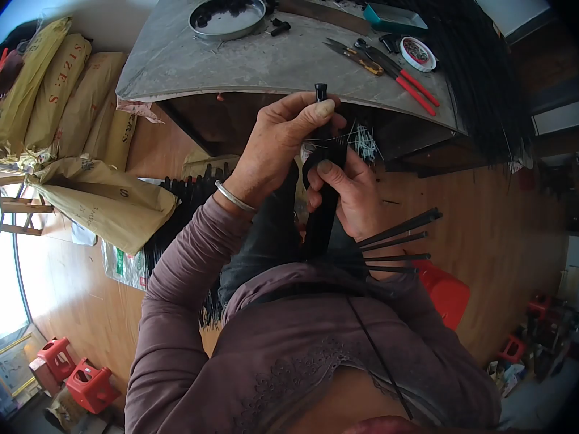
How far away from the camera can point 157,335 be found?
181 millimetres

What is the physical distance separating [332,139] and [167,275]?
0.26 m

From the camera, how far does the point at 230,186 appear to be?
223mm

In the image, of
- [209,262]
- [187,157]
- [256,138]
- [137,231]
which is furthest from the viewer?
[187,157]

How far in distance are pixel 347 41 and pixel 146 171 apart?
1174mm

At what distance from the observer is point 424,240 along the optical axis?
3.970 ft

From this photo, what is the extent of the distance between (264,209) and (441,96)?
463 mm

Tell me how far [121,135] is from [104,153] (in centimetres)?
15.0

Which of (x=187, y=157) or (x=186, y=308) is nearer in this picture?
(x=186, y=308)

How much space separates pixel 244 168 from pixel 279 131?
0.05 meters

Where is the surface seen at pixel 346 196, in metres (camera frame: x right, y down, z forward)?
(0.065, -0.023, 0.247)

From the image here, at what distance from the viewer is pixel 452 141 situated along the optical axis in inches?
21.66

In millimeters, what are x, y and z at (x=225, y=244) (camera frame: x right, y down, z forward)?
(-71, 31, 242)

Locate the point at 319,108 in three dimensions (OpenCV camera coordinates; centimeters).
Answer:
(3.0, -10.7, 20.2)

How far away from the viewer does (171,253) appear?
0.24 m

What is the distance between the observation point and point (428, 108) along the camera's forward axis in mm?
324

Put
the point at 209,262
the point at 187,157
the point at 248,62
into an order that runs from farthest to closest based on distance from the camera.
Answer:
the point at 187,157 > the point at 248,62 > the point at 209,262

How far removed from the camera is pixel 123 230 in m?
0.77

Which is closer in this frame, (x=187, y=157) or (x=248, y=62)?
(x=248, y=62)

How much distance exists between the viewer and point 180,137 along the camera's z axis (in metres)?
1.06

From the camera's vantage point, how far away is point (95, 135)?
72.4 centimetres

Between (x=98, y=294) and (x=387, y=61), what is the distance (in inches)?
73.80
